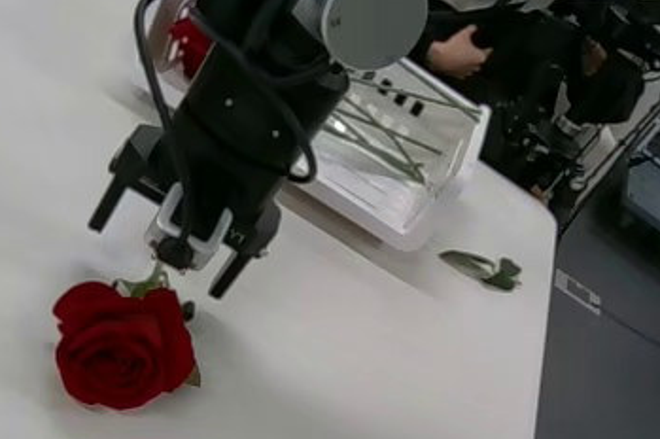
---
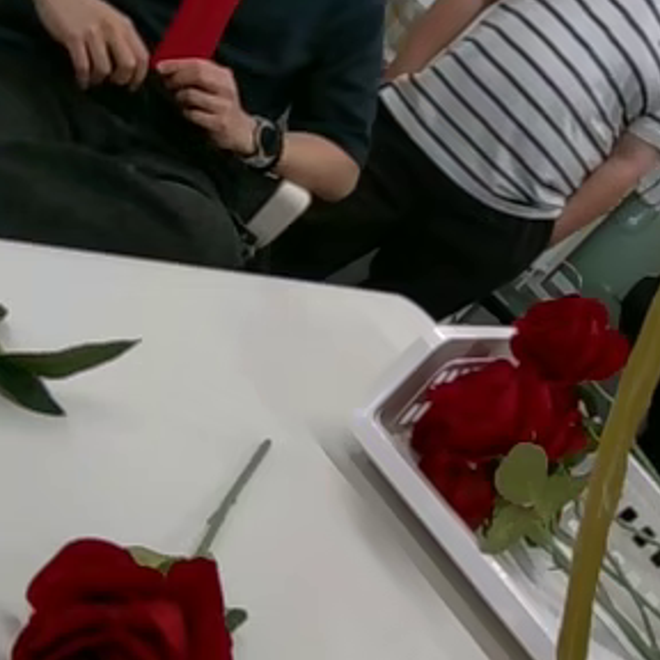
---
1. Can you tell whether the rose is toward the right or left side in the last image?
right
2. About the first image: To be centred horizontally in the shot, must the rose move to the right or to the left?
right
